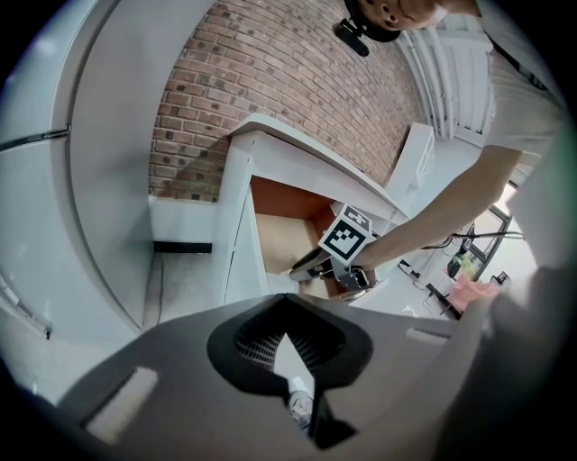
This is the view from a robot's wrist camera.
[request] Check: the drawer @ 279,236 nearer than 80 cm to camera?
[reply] yes
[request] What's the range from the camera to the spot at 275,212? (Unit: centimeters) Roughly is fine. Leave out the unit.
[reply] 41
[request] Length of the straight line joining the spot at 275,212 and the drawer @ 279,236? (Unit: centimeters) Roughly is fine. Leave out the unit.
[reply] 8
